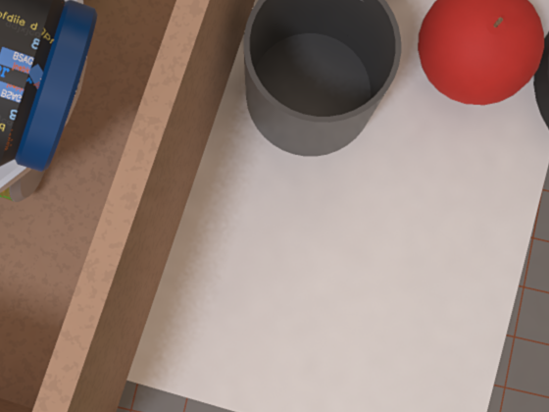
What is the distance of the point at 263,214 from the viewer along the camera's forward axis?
0.540 m

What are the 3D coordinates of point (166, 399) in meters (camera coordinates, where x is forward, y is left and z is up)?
(0.526, 0.066, -0.119)

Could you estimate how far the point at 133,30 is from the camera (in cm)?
54.9

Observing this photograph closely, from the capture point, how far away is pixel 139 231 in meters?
0.394

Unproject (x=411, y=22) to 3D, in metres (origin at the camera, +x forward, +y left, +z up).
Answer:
(0.556, -0.089, 0.119)

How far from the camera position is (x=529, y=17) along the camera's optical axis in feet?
1.618

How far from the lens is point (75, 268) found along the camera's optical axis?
1.741 ft

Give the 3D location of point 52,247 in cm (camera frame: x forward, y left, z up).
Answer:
(53.2, 13.7, -2.6)

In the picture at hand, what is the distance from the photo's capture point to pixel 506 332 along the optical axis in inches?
21.06

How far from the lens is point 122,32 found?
0.548 meters

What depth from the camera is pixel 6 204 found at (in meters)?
0.534

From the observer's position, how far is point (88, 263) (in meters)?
0.365
